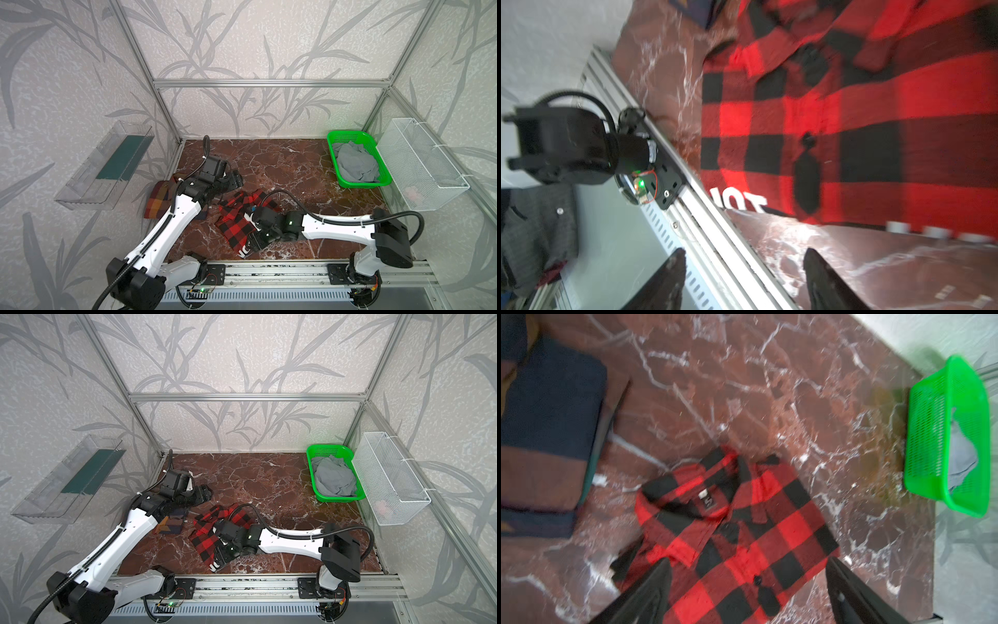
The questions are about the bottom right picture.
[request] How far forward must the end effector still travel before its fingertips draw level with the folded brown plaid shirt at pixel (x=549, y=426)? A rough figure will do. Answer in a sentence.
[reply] Only counting the approach direction, the folded brown plaid shirt at pixel (x=549, y=426) is forward of the fingertip plane by 0.12 meters.
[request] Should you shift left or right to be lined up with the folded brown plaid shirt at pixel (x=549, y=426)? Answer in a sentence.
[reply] To bring the tool in line with the folded brown plaid shirt at pixel (x=549, y=426), nudge it left.
